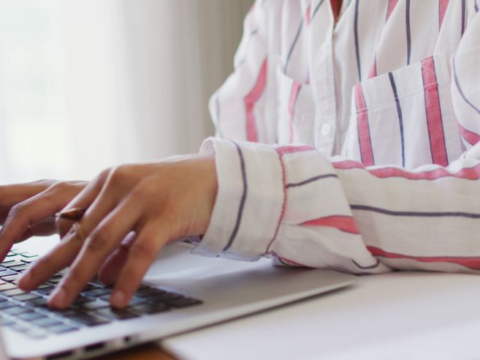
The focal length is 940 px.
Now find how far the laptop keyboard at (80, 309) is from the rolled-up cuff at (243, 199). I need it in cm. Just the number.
14.5

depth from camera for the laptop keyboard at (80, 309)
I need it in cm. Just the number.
62.4

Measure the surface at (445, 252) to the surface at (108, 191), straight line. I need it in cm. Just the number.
26.4

